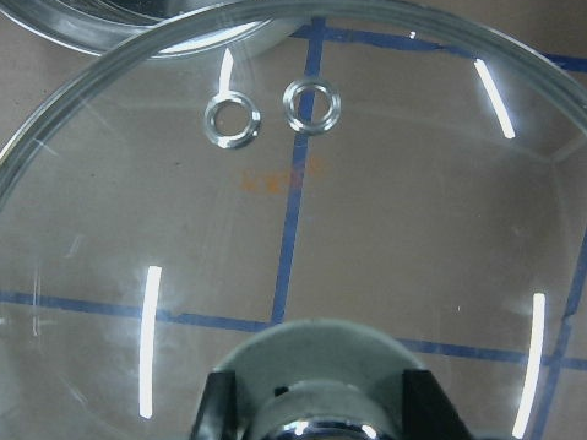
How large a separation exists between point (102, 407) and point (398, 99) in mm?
316

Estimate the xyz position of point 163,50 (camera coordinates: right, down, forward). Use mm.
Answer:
(-49, -64, 212)

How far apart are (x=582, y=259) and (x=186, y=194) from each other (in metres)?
0.314

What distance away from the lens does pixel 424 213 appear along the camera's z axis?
0.441 meters

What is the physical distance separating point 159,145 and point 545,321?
13.20 inches

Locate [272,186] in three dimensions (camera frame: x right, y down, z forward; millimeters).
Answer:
(-16, -25, 426)

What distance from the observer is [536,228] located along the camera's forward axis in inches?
17.53

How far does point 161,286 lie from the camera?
1.409ft

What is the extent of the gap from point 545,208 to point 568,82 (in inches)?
10.40

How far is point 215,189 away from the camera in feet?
1.366

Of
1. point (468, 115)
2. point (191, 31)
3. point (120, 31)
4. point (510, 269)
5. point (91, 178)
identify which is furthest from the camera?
point (510, 269)

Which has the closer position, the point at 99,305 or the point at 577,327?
the point at 99,305

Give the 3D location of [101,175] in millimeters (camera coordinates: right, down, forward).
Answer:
(-131, -30, 383)

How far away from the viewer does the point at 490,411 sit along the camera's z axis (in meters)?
0.478

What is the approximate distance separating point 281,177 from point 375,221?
0.082 metres

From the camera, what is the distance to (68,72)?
416 millimetres

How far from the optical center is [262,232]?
17.00 inches

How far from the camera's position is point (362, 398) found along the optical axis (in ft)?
0.473

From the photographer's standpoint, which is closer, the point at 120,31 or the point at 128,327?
the point at 120,31

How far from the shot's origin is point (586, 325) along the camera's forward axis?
1.530 feet

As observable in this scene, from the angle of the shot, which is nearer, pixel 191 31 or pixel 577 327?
pixel 191 31

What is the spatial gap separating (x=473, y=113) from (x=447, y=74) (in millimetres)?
35

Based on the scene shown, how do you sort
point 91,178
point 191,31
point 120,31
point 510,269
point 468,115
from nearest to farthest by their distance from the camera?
point 191,31 → point 120,31 → point 91,178 → point 468,115 → point 510,269
